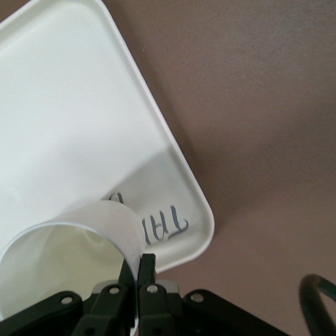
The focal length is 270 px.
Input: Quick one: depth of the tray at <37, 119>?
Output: 20.7 centimeters
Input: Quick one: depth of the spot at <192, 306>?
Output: 10.5 centimeters
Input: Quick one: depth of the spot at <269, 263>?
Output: 22.2 centimeters
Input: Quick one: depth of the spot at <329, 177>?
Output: 20.3 centimeters
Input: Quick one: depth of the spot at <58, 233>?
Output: 17.8 centimeters
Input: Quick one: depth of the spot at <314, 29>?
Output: 18.2 centimeters
